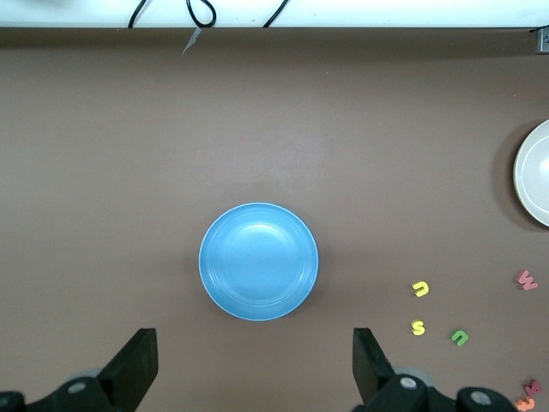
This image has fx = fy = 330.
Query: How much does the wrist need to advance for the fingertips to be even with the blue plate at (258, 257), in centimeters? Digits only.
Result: 40.3
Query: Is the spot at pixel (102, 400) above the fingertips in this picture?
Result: No.
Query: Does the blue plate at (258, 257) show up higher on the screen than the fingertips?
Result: Yes.
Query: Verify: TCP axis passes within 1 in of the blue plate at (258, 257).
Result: No.
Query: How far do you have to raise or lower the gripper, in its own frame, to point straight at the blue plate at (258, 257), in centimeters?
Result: down by 5.6
